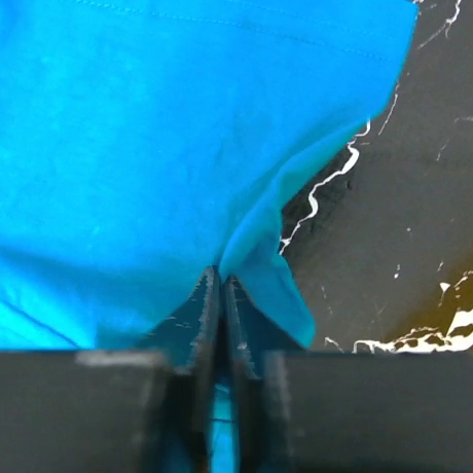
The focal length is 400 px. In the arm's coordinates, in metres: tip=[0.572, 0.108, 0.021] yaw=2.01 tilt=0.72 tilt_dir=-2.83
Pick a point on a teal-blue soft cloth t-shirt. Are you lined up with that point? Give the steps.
Teal-blue soft cloth t-shirt: pixel (104, 139)
Going straight down, the gripper lands at: (219, 278)
Offset right in the picture ≈ -0.041 m
Offset up in the picture ≈ 0.052 m
Picture right, in the arm's axes = (cos(yaw), sin(yaw)) = (cos(2.01), sin(2.01)) = (-0.425, 0.905)
Picture up, in the arm's axes = (-sin(yaw), cos(yaw)) = (-0.905, -0.425)
Move = offset right × picture right + offset up × picture up = -0.041 × (-0.425, 0.905) + 0.052 × (-0.905, -0.425) = (-0.030, -0.059) m
New position = tip + move = (0.572, 0.108) + (-0.030, -0.059) = (0.542, 0.049) m
Length of the move = √((-0.030)² + (-0.059)²) = 0.066 m
Lined up (within 0.02 m)? 0.066 ≥ 0.02, so no
